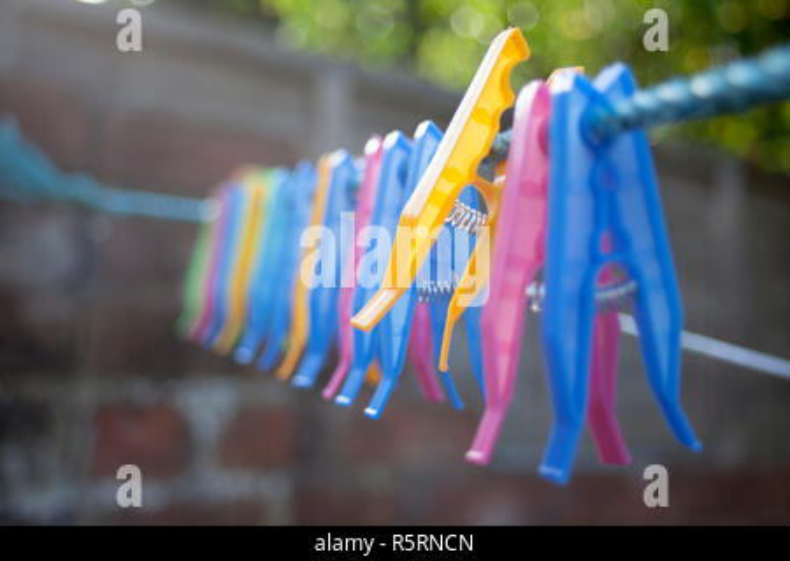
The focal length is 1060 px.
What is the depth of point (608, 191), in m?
0.214
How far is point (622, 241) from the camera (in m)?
0.214
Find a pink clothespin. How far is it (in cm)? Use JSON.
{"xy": [515, 281], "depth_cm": 21.1}
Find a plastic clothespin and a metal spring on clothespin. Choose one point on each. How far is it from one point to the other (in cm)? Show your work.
Plastic clothespin: at (596, 241), depth ≈ 20.9 cm
Metal spring on clothespin: at (603, 295), depth ≈ 22.5 cm
Offset in the image plane ≈ 1.2 cm
Depth offset = 22.5 - 20.9 = 1.6 cm
Distance = √(offset in the image plane² + depth offset²) = √(1.2² + 1.6²) = 2.0 cm
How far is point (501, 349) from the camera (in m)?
0.211
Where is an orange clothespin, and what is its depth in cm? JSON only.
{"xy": [450, 172], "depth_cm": 21.5}
